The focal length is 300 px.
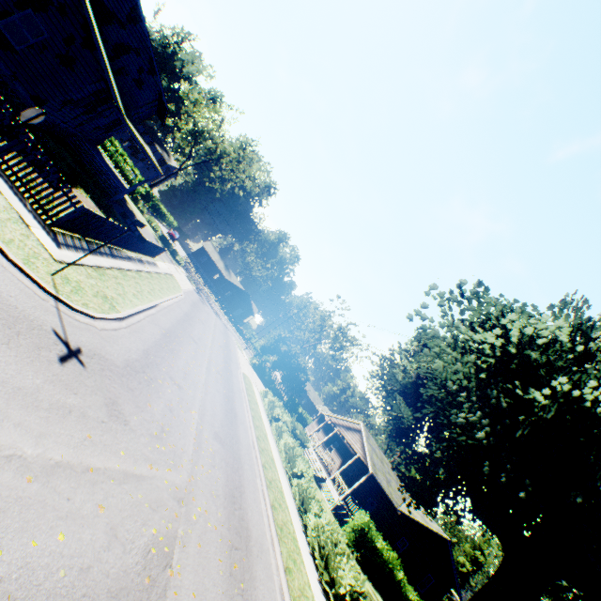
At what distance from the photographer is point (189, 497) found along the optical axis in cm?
709

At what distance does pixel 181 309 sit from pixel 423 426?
18.3 m

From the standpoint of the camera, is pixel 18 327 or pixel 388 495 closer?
pixel 18 327

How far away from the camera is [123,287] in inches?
484

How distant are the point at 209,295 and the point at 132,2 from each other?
38770mm

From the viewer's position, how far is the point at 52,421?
4.88 m

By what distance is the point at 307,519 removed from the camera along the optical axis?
1416 centimetres

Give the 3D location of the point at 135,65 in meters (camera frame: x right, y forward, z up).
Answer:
(-12.68, 23.12, 18.10)

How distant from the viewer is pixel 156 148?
230 ft

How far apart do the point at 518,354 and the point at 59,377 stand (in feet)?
44.2

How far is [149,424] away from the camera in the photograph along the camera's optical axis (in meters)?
7.54

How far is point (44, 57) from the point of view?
46.6ft

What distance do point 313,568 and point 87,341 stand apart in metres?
11.6

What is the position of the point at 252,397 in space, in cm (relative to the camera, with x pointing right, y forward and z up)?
(-388, 2412, -780)

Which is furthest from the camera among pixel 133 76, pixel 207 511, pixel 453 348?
pixel 133 76

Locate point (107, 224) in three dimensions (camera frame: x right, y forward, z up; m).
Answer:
(-7.83, 12.20, 3.07)

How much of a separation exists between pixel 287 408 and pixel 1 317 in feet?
140

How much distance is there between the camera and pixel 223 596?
19.5 ft

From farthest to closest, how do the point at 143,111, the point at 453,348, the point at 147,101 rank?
the point at 143,111, the point at 147,101, the point at 453,348

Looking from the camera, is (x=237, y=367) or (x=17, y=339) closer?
(x=17, y=339)

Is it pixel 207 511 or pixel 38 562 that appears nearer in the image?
pixel 38 562

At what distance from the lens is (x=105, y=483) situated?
5070mm

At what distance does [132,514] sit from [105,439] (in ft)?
4.69
